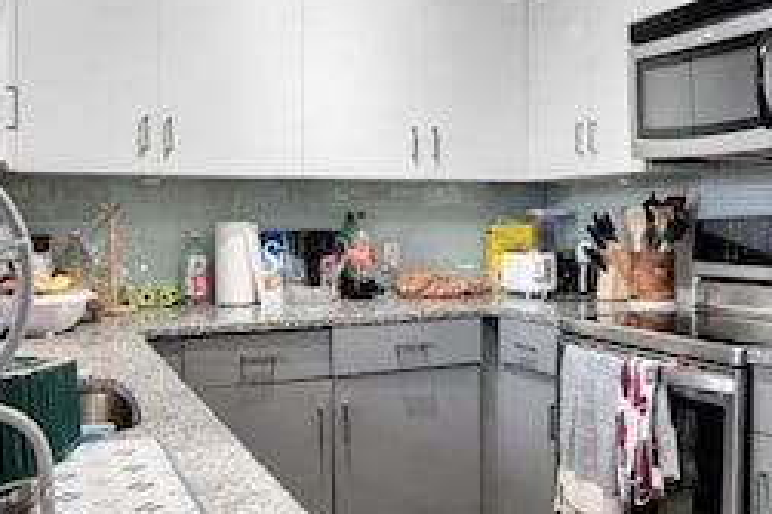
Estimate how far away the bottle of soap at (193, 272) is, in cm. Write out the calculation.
Opposite edges: (195, 232), (195, 303)
True span ~ 26.6 cm
Span in the image = 303 - 232 = 71 px
Focal length ~ 850 px
Distance from the camera = focal length * true span / span in the image = 850 * 26.6 / 71 = 318.5 cm
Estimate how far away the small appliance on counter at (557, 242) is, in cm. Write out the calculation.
Opposite edges: (555, 207), (564, 295)
True span ~ 36.8 cm
Span in the image = sqrt((564 - 555)**2 + (295 - 207)**2) = 88 px
Distance from the camera = focal length * true span / span in the image = 850 * 36.8 / 88 = 355.5 cm
